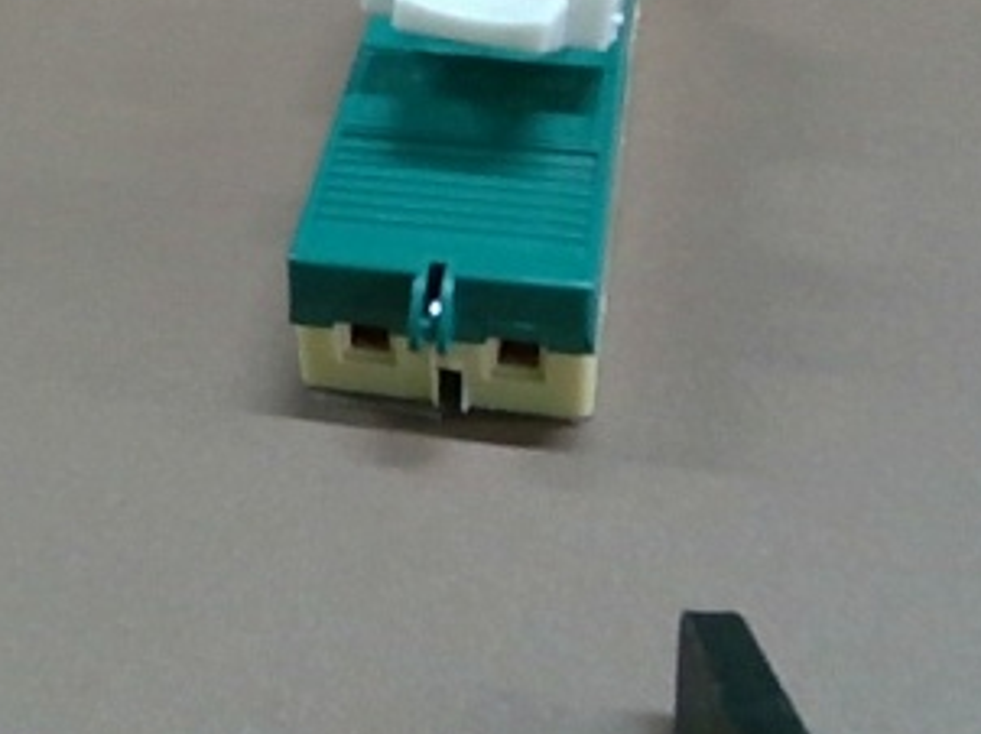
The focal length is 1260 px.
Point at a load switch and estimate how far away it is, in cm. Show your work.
Position in the image: (472, 121)
Edges: (344, 90), (622, 121)
Size in pixels = √((622 − 344)² + (121 − 90)²) = 280 px
Real size ≈ 4.3 cm
Distance from the camera = focal length × real size ÷ size in pixels = 1260 × 4.3 ÷ 280 = 19.4 cm
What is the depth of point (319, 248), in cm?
17.4
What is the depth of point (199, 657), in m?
0.160
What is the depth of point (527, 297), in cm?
16.9
